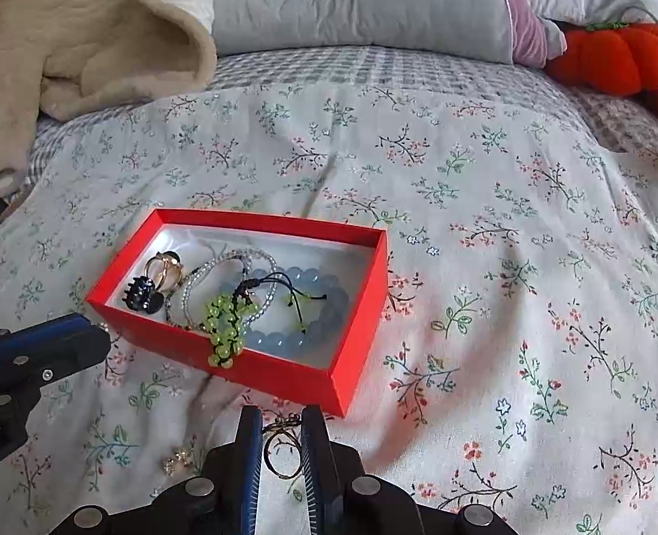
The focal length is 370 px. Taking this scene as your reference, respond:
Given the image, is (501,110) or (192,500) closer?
(192,500)

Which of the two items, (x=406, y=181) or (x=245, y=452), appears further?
(x=406, y=181)

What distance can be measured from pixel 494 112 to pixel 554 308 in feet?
0.847

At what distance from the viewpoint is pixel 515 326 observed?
0.696ft

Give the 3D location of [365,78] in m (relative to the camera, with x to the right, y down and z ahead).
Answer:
(0.056, -0.260, 0.454)

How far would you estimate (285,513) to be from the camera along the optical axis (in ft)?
0.507

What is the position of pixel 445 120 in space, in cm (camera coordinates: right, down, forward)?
(13.2, -16.6, 37.5)

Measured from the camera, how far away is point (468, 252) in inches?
10.41

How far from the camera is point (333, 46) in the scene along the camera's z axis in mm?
635

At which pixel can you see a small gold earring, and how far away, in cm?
[176,461], 18.4 cm

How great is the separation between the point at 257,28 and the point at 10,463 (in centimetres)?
76.3

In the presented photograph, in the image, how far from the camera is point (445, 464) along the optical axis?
0.164 metres

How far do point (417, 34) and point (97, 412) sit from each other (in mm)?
706

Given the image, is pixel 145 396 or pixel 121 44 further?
pixel 121 44

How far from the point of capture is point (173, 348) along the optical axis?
20.8 centimetres

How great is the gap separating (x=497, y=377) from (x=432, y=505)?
81mm

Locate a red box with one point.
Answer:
(358, 333)

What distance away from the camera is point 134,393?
0.215 m

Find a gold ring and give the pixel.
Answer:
(281, 455)

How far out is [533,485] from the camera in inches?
6.01
